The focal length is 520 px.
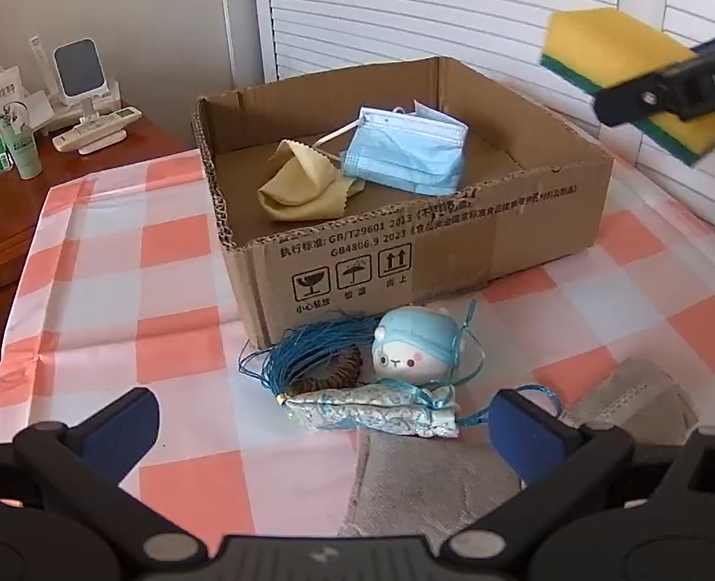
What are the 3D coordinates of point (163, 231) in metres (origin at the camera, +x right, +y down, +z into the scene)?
(-0.155, -0.047, 0.396)

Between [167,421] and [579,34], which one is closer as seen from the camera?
[579,34]

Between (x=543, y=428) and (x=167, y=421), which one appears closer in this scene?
(x=543, y=428)

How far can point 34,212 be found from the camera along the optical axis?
53.2cm

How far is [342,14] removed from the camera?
0.79 m

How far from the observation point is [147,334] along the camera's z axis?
311 mm

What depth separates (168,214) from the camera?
16.32 inches

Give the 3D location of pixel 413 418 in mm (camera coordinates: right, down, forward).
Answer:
(25, 56, 224)

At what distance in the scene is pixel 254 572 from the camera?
56 mm

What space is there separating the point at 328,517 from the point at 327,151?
0.33m

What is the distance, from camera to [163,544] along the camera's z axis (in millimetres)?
60

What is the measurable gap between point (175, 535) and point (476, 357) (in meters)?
0.22

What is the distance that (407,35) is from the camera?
2.310ft

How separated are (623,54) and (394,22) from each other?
592mm

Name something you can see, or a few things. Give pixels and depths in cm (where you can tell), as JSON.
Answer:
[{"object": "small plush", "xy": [418, 347], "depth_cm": 25.0}, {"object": "box", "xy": [414, 249], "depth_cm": 28.9}, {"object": "patterned pouch", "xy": [365, 410], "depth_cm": 22.3}, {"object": "blue cord", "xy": [309, 354]}, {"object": "blue mask", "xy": [407, 151], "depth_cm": 37.8}, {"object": "yellow cloth", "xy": [295, 193], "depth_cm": 36.2}]

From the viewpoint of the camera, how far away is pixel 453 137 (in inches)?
14.07

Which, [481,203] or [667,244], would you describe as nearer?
[481,203]

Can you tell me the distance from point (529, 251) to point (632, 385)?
0.12 m
